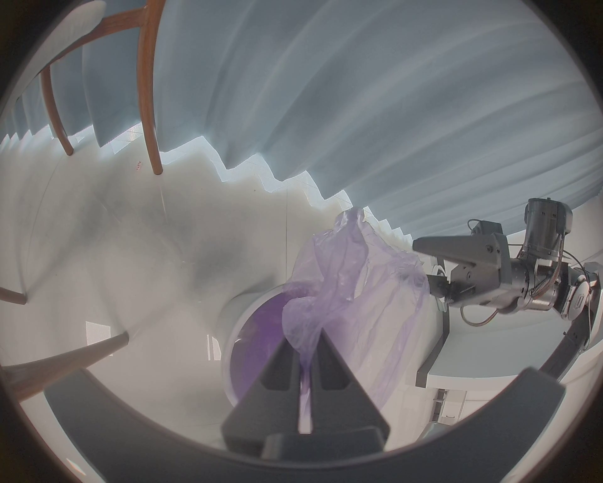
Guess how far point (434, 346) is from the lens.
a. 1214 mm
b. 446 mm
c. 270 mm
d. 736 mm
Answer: a
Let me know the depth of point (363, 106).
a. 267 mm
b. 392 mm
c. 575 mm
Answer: a
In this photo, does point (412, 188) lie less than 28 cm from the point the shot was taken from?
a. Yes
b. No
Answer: b
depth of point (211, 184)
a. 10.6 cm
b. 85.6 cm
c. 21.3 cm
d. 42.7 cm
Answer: d
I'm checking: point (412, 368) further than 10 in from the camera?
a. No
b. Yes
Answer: b
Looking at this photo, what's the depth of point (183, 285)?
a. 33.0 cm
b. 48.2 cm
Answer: a
